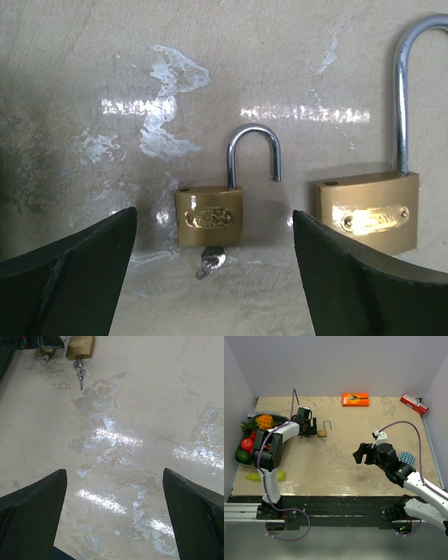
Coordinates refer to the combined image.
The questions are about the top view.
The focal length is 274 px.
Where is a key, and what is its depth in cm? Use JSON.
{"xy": [211, 261], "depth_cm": 16.3}
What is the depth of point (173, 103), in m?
0.145
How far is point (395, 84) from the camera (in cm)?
14.8
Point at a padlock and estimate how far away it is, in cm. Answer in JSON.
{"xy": [209, 216], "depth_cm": 14.6}
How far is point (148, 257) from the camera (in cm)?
16.2
